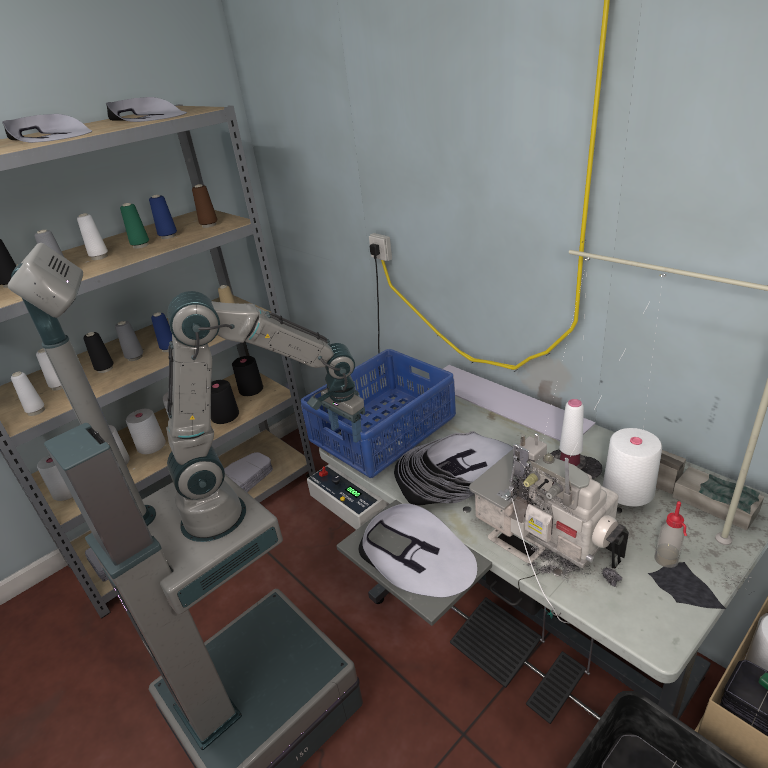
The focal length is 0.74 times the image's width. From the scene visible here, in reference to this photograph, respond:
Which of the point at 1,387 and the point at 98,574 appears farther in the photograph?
the point at 98,574

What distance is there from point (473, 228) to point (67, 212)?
1488 mm

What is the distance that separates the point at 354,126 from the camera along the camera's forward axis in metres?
2.023

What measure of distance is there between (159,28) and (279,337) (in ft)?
5.260

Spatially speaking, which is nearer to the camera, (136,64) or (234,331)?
(234,331)

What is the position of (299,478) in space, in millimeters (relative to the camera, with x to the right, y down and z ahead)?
(-425, 475, 2897)

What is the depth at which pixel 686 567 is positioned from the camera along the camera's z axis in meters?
1.327

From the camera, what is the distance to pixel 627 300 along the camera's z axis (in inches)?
61.26

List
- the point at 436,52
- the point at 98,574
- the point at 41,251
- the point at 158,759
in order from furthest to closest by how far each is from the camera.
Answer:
the point at 98,574
the point at 158,759
the point at 436,52
the point at 41,251

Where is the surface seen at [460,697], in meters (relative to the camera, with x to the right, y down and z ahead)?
(0.251, 1.029, 1.890)

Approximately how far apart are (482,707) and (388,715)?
0.305 metres

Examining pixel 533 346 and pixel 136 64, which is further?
pixel 136 64

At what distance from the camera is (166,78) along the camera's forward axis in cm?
220.8

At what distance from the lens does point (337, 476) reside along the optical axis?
1.757 metres

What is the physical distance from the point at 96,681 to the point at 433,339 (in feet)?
5.758

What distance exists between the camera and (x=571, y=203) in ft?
5.086

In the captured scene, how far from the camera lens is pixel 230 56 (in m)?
2.346

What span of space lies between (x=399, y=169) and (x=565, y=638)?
1.662m

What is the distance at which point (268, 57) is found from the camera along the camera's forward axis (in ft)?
7.206

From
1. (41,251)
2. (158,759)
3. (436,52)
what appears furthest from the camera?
(158,759)

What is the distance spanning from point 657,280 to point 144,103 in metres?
1.861

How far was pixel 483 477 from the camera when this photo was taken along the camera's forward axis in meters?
1.486

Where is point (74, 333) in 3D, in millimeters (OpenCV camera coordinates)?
(-1226, -200, 2281)
